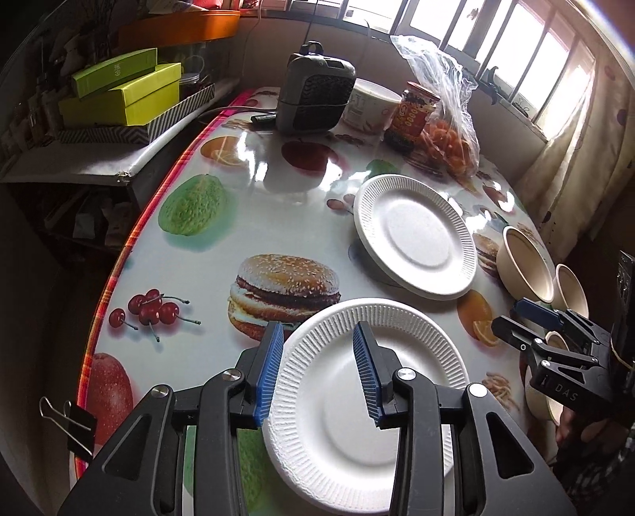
Question: Camera-to-small grey heater at (318, 95) range, in centimetres? Round it.
Answer: 28 centimeters.

Question: How far apart are the large beige bowl at (524, 266) and the small grey heater at (318, 95) in real space, point to point, in centimetres? Round it.
Answer: 42 centimeters.

Question: Quick one: depth of the large beige bowl at (524, 266), in centimetres? Round it.
Answer: 29 centimeters.

Question: Please identify which of the white foam plate at (324, 403) and point (453, 300) is nearest the camera.
Answer: The white foam plate at (324, 403).

Question: What's the distance to point (201, 85) from the camera position, in centimetres? Round it.
Answer: 37 centimeters.

